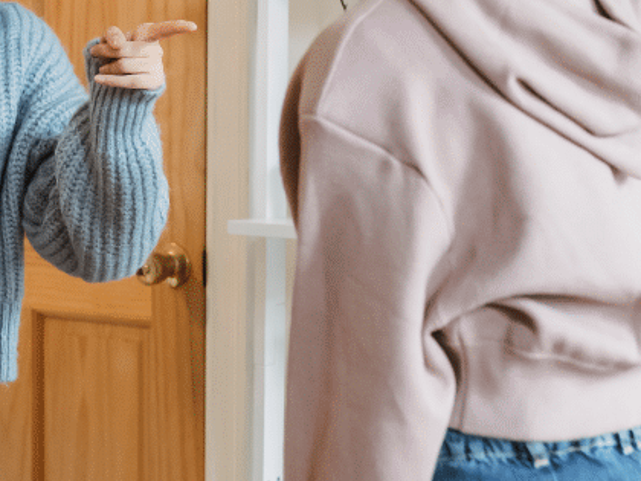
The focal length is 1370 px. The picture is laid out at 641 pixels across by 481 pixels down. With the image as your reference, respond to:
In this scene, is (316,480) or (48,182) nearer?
(316,480)

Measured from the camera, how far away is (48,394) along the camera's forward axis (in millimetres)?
2313

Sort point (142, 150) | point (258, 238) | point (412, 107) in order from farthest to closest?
point (258, 238) > point (142, 150) > point (412, 107)

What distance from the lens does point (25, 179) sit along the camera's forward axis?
146cm

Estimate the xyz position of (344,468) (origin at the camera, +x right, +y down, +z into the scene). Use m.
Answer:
(0.02, 0.15, 0.93)

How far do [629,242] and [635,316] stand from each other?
0.05 meters

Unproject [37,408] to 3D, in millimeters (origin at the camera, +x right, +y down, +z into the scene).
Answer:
(-479, 284, 2322)

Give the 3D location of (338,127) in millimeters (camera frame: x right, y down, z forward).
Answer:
(11, -74, 892)

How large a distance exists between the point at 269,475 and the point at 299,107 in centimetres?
124

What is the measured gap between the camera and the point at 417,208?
0.89m

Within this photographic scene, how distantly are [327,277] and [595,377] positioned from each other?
0.64 ft

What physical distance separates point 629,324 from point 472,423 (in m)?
0.13

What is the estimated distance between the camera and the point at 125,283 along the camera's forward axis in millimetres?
2216

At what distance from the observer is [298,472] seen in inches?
38.5

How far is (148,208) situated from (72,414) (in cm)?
99

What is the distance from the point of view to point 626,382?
0.97 metres

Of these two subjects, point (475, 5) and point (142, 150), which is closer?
point (475, 5)

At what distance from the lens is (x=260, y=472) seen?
6.85 ft

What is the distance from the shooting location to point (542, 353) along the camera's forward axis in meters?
0.92

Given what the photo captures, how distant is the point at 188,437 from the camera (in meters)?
2.18

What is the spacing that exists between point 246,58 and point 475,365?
1212 millimetres

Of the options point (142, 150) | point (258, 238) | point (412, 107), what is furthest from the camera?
point (258, 238)

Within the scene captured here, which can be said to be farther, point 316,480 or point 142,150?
point 142,150
